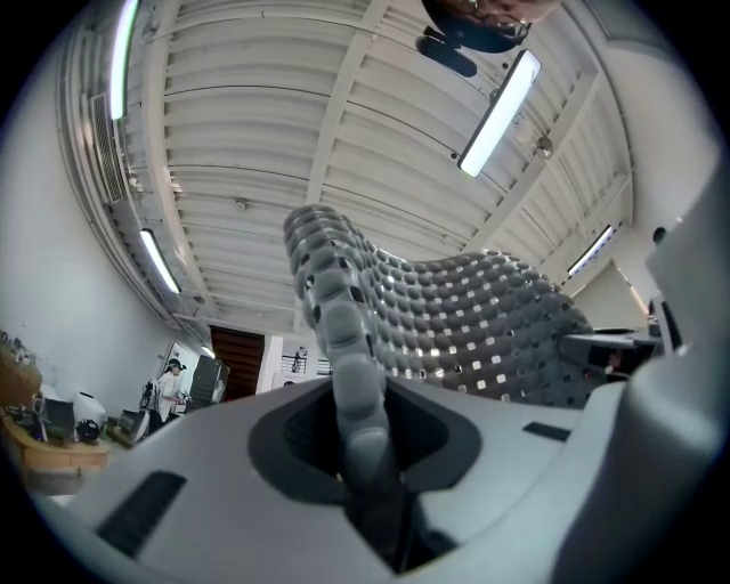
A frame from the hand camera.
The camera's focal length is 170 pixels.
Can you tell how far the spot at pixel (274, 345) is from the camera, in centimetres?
352.2cm
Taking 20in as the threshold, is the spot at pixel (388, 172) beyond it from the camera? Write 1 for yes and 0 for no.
1
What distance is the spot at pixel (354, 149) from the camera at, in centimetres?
116.6cm
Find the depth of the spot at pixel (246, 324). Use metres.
2.889m
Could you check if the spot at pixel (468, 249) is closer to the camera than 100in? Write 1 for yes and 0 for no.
1
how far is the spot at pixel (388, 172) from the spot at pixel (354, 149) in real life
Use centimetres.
35.2cm
